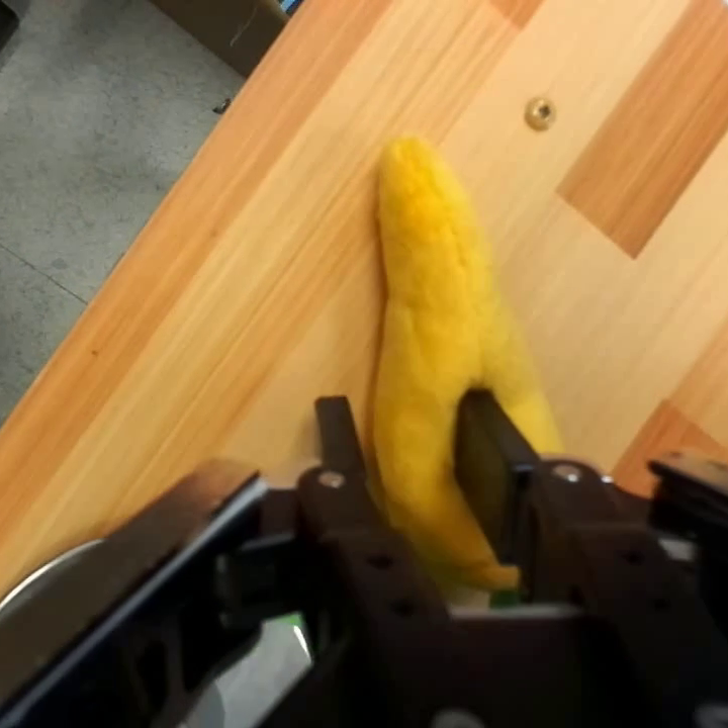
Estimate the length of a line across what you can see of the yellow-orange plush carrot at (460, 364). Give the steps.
Actual span ≈ 3.6 cm
Endpoints: (377, 362), (532, 367)
Apparent span = √((532 − 377)² + (367 − 362)²) = 155 px
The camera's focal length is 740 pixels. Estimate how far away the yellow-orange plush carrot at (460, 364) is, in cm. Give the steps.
Distance from the camera = focal length × actual span / apparent span = 740 × 3.6 / 155 = 17.2 cm
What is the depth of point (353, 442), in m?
0.15
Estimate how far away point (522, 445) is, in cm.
14.1
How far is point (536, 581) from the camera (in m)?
0.12
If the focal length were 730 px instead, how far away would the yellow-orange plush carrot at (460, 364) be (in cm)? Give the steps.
Distance from the camera = focal length × actual span / apparent span = 730 × 3.6 / 155 = 17.0 cm
